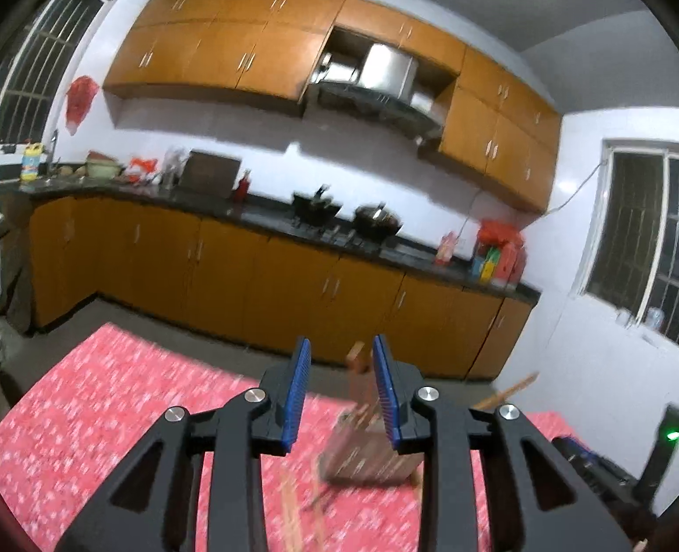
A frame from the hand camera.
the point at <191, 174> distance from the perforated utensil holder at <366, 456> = 195.7 cm
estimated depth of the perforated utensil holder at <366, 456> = 27.3 cm
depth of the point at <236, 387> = 41.7 cm
